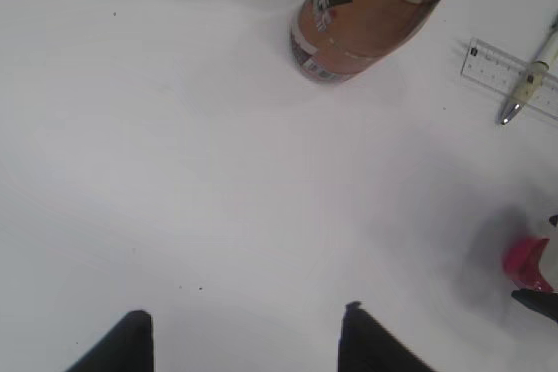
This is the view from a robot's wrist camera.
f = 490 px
[request] Determine how far the end effector tips are from the bottle seen at (343,31). In centimeters, please.
[reply] 20
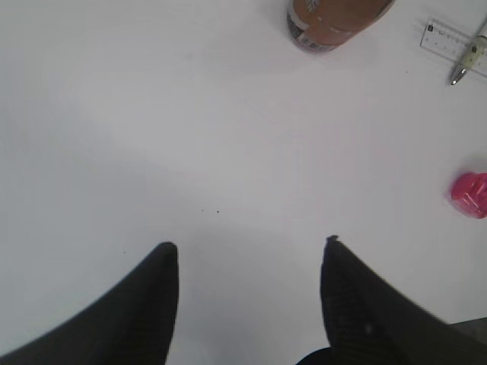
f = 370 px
[request] Determine how far the end effector tips are from the pen. In centimeters, please.
[reply] 34
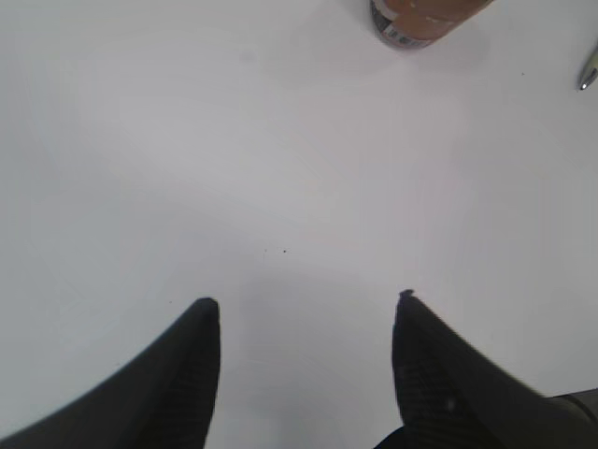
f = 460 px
[request] Determine how far the end effector tips are from the bottle. In centimeters, please.
[reply] 21
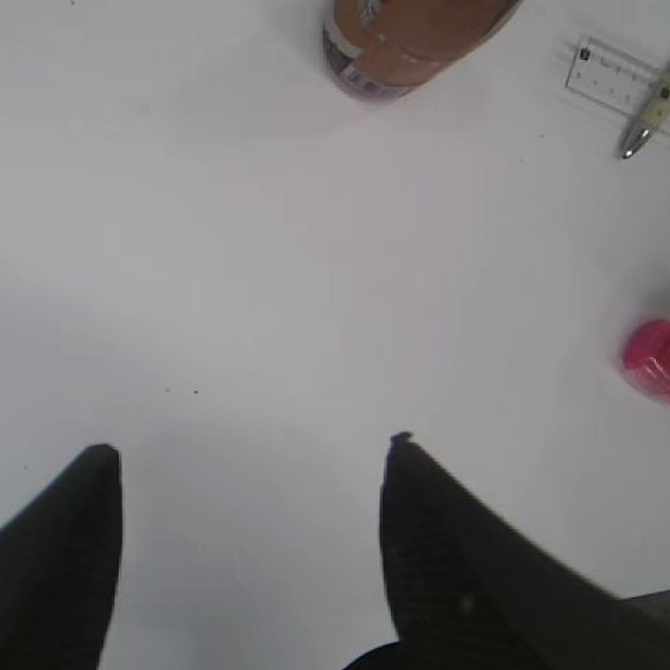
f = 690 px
[request] Determine how far the end effector tips are from the pen. In centimeters, please.
[reply] 34
